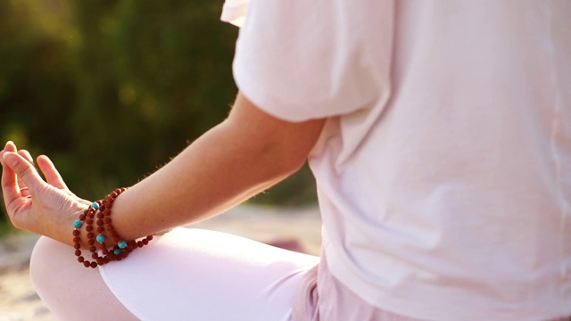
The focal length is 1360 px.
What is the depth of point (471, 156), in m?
1.347
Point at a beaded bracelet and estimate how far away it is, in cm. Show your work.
Pixel: (101, 232)
Opposite edges: (97, 201), (107, 262)
Apparent size = √((107 − 97)² + (262 − 201)²) = 62 px
Real size ≈ 7.0 cm
Depth = focal length × real size / apparent size = 1360 × 7.0 / 62 = 153.5 cm
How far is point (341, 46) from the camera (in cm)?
132.0
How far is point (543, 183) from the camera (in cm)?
135.7
